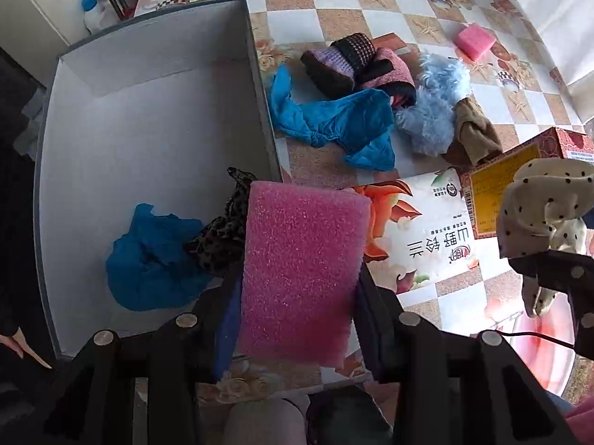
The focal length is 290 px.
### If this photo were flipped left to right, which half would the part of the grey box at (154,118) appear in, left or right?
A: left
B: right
B

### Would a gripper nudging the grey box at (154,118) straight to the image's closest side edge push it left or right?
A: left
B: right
A

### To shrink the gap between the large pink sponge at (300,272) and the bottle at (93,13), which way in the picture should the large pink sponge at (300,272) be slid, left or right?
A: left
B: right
A

